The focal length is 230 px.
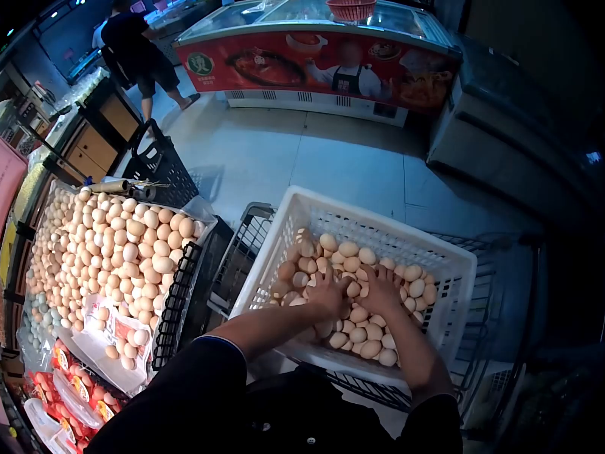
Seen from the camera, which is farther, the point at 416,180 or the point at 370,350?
the point at 416,180

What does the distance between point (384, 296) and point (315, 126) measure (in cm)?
154.1

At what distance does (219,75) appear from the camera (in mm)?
1347

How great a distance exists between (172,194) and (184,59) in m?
1.070

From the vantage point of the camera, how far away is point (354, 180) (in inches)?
56.97

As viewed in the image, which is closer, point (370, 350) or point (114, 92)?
point (370, 350)

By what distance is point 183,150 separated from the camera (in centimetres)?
175.4

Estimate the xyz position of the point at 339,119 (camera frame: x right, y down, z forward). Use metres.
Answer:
(0.309, -0.861, 1.722)

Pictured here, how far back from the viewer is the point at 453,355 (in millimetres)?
359

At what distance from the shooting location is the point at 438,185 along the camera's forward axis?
136.8 cm

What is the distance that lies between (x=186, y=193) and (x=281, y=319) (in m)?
1.252

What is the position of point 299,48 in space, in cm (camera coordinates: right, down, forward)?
(0.2, -105.6, 108.4)

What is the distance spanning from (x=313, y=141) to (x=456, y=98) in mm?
1066

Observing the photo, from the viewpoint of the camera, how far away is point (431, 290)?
0.533 meters

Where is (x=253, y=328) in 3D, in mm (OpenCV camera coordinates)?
(-63, 135, 281)

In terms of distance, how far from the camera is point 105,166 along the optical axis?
153.4 centimetres

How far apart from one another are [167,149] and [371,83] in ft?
4.112

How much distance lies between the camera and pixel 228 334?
253 mm

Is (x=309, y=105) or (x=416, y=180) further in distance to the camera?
(x=309, y=105)

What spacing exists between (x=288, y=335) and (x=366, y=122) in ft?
5.788

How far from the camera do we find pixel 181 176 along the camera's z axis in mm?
1230
